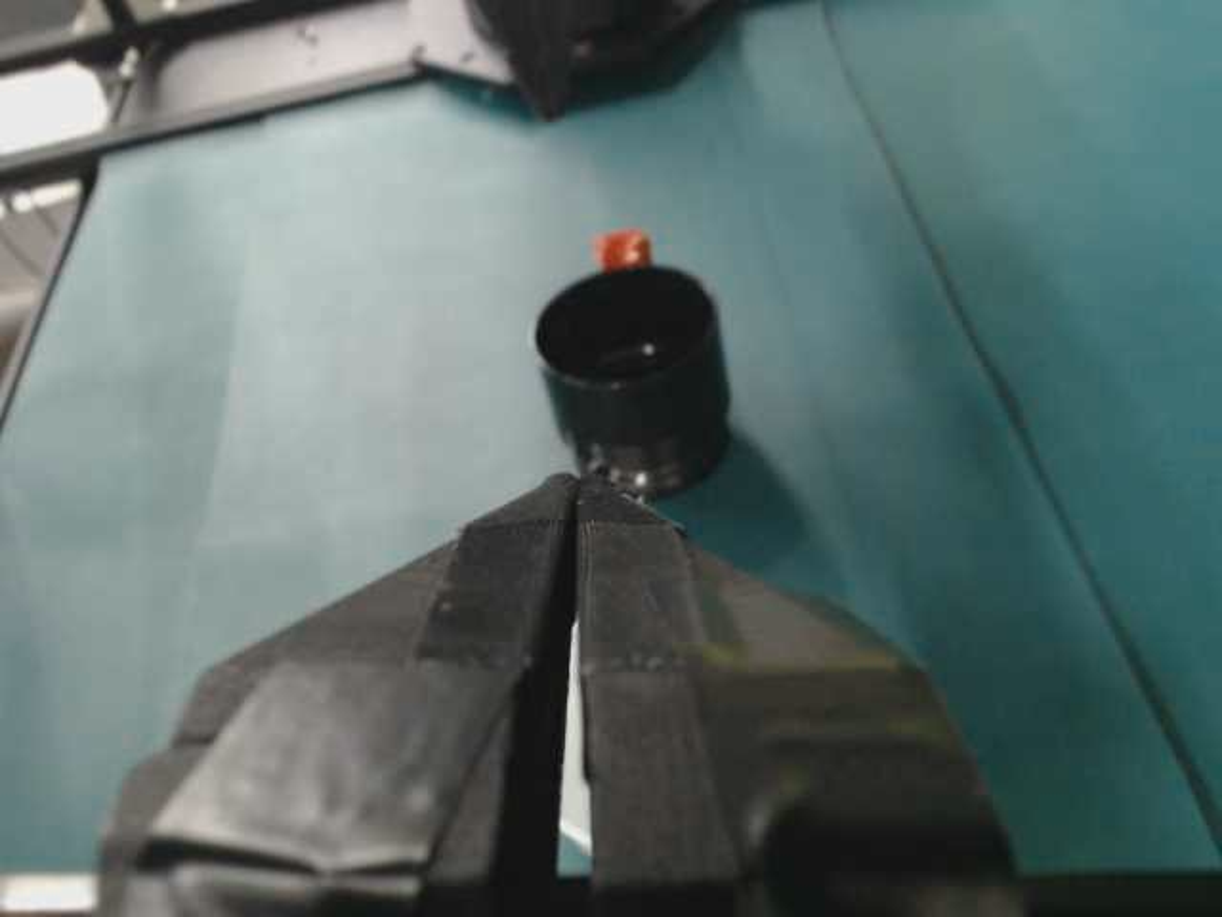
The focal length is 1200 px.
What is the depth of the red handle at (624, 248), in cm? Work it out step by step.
Physical span ≈ 2.3 cm
Edge pixels: (597, 253), (649, 245)
Apparent span = √((649 − 597)² + (253 − 245)²) = 53 px
Distance from the camera = focal length × physical span ÷ apparent span = 1200 × 2.3 ÷ 53 = 52.1 cm
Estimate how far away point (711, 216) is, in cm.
60.8
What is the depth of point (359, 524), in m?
0.50
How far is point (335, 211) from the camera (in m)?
0.68
